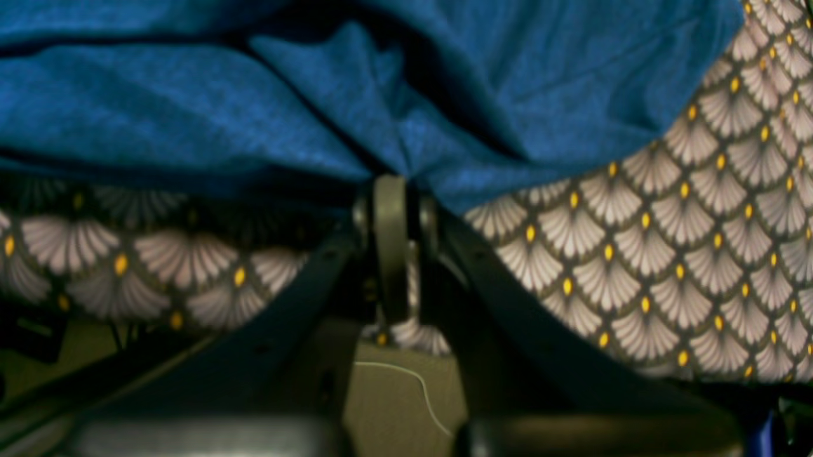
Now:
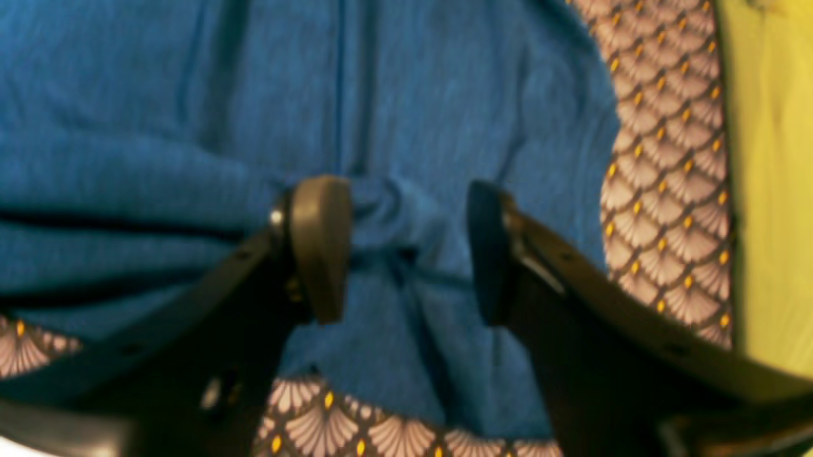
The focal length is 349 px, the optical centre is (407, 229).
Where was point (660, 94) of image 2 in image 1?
out of view
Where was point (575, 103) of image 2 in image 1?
out of view
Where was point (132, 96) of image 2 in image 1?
out of view
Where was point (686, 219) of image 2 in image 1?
out of view
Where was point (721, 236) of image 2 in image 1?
out of view
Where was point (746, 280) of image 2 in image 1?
out of view
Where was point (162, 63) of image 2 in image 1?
out of view
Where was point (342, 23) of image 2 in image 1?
out of view
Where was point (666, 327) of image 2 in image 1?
on the gripper
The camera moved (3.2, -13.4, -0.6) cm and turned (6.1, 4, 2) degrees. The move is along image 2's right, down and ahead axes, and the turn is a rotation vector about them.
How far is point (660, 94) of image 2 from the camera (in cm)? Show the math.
Same point in image 1: out of view, so can't triangulate
Depth ≈ 23.8 cm
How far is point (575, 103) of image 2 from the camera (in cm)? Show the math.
Same point in image 1: out of view, so can't triangulate
Depth ≈ 21.8 cm
